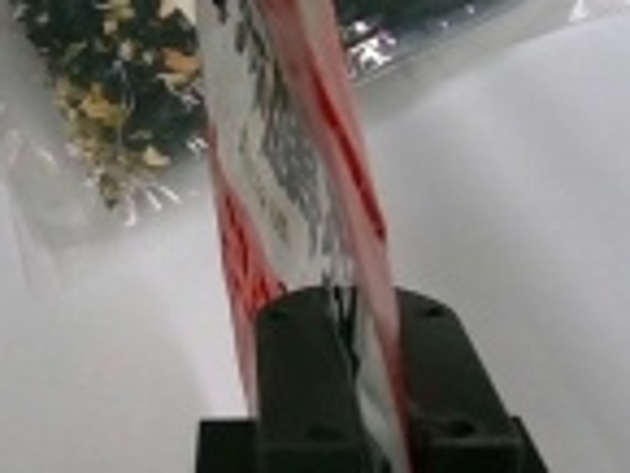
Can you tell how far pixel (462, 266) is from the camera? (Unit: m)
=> It's about 0.296 metres away.
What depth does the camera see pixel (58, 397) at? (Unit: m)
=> About 0.275 metres.
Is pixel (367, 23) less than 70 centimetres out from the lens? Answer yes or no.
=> Yes
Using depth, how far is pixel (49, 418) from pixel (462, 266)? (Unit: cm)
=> roughly 13.3 centimetres
